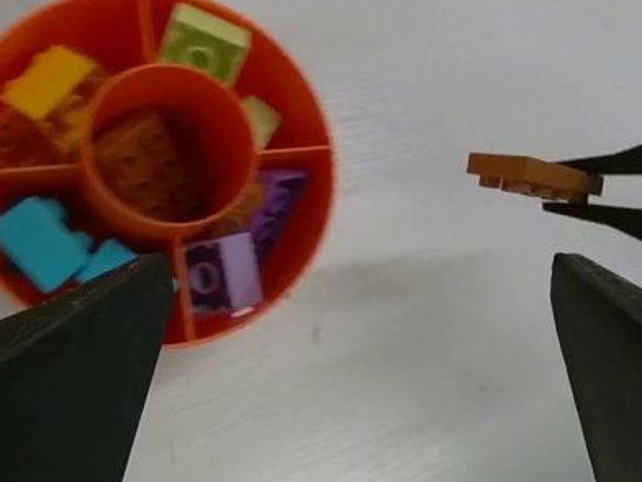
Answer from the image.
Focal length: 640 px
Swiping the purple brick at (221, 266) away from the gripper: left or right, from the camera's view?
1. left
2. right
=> 1
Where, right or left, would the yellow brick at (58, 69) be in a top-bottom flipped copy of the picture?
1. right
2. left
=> 2
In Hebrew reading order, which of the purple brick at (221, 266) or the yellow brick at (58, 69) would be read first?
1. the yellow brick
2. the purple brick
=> 2
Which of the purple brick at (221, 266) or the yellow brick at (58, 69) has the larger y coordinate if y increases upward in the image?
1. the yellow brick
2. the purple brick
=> 1
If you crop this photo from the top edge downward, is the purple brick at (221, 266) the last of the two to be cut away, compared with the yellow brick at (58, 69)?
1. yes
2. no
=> 1
